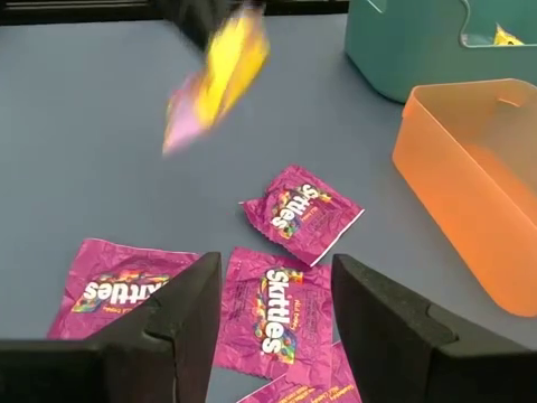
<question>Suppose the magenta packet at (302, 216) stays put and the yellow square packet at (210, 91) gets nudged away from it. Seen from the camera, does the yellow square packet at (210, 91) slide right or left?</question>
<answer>Left.</answer>
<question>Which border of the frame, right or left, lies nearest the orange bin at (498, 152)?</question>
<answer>Right.</answer>
